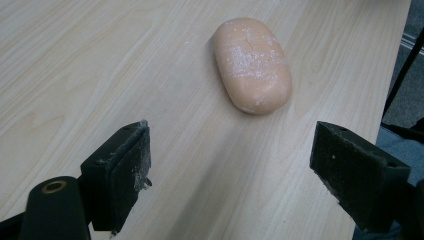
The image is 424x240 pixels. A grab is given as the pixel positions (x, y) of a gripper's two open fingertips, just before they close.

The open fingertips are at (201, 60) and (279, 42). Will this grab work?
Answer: Yes

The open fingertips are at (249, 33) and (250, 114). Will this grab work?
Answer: No

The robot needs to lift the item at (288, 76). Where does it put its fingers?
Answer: [[205, 76], [290, 62]]

